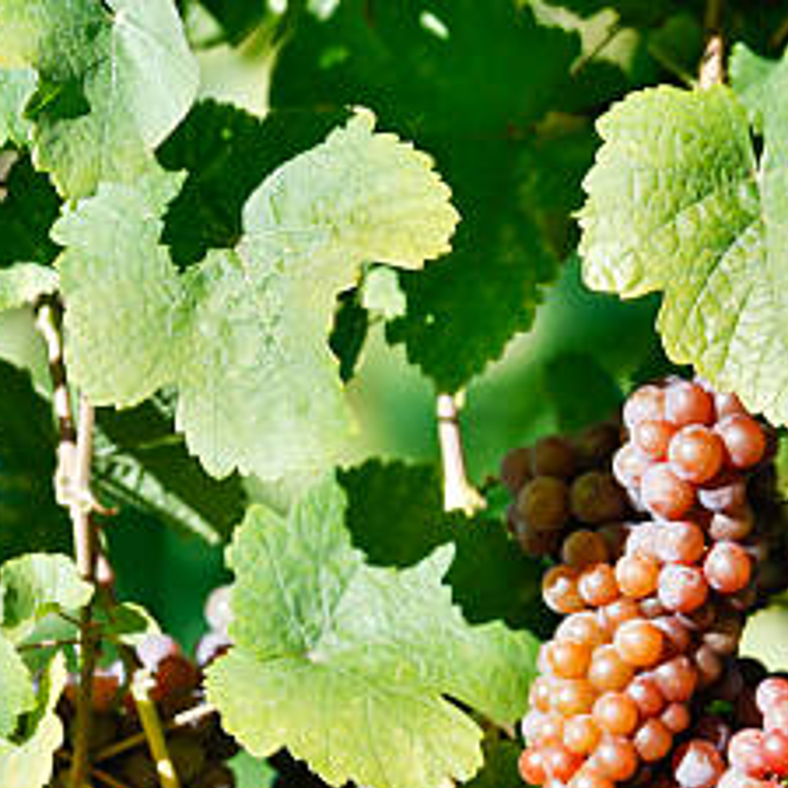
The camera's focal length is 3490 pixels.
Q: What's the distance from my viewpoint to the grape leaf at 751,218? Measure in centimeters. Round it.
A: 97
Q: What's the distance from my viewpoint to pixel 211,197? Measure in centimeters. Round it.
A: 100
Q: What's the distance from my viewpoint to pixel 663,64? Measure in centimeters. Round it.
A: 111
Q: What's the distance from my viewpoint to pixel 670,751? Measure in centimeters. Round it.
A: 99
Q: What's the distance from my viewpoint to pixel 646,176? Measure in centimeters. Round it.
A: 96
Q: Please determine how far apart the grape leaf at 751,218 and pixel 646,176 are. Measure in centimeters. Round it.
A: 3
